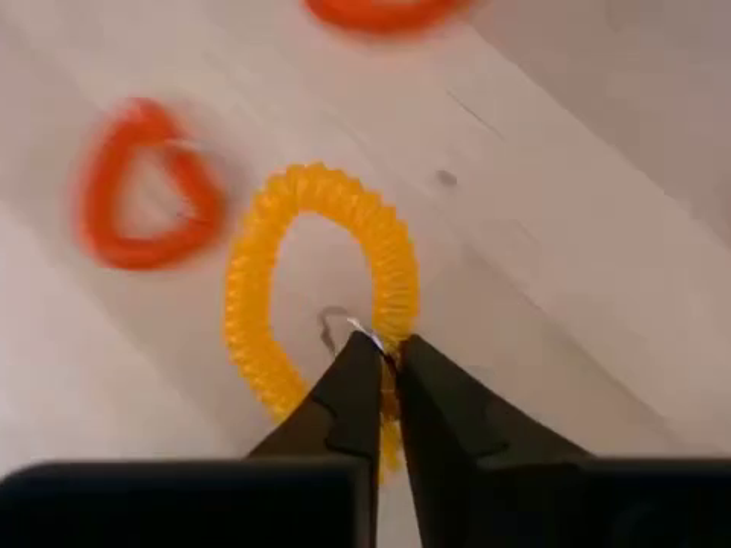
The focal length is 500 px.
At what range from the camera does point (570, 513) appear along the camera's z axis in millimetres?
40

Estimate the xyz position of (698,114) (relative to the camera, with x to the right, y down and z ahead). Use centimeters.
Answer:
(10.1, -4.9, 15.4)

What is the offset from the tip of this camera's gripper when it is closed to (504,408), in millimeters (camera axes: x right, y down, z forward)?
(14, 1, -38)

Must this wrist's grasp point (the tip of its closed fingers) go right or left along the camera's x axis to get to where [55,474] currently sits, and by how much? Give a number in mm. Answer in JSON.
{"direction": "left", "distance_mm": 28}

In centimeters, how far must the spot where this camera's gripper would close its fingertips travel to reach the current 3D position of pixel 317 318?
5.3

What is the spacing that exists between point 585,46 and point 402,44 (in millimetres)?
57

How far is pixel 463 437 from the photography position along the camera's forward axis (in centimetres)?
6.4

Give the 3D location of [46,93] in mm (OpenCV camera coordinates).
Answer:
(-111, -63, 166)

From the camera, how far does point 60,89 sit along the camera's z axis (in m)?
0.17

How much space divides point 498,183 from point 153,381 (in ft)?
0.43

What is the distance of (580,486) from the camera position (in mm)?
38

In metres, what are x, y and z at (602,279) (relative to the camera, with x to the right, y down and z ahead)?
(0.073, 0.002, 0.157)

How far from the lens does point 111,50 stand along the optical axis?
16.4cm

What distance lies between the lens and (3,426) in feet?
0.56

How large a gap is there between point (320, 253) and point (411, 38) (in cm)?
7.5

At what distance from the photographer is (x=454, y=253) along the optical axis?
15.9cm

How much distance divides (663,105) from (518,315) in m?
0.08

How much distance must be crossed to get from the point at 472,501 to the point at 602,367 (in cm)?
11.4

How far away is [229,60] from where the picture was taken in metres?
0.16

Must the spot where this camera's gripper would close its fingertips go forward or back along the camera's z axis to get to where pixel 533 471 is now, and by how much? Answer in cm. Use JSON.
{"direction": "back", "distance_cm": 6.3}

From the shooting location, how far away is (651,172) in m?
0.15

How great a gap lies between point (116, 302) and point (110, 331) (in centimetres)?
1.0
